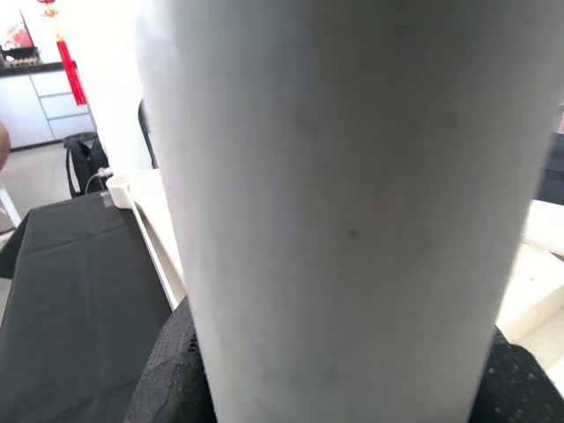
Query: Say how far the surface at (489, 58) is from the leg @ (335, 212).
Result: 0.9 in
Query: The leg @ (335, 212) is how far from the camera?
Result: 1.7 in
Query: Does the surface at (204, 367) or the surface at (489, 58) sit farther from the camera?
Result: the surface at (204, 367)
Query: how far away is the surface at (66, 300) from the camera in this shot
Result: 13.5 in
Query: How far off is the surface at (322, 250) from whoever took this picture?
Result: 1.8 in
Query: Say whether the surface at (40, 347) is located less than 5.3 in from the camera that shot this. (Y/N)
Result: N
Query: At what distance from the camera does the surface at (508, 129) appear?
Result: 1.6 in
